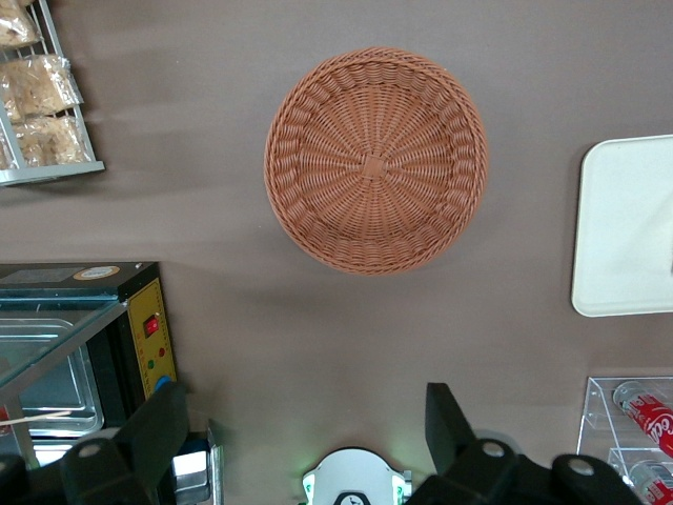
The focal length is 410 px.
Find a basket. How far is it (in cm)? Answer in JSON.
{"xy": [374, 160], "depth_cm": 57.2}
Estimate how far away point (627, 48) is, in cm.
52.9
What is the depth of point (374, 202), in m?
0.591
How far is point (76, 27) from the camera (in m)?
0.555
